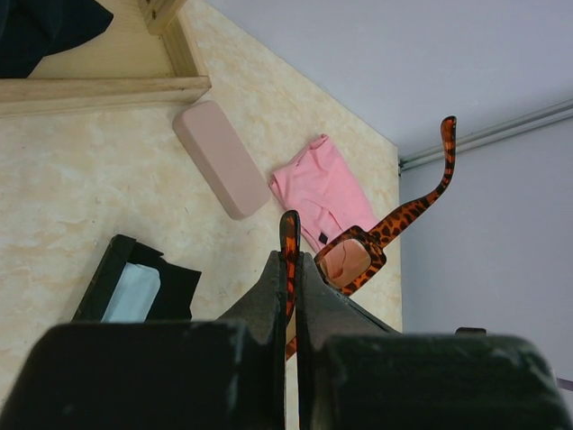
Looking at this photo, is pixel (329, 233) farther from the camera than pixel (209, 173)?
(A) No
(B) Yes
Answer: (B) Yes
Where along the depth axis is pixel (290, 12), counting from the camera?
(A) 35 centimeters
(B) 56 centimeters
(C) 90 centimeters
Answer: (B) 56 centimeters
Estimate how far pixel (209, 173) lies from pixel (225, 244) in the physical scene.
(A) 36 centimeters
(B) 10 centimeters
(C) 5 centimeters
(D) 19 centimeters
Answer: (B) 10 centimeters
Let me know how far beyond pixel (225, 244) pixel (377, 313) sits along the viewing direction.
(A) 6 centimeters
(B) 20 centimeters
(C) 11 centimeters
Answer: (B) 20 centimeters
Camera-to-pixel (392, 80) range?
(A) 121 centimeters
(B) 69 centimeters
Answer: (B) 69 centimeters
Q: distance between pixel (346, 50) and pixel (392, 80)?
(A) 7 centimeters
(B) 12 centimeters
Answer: (B) 12 centimeters
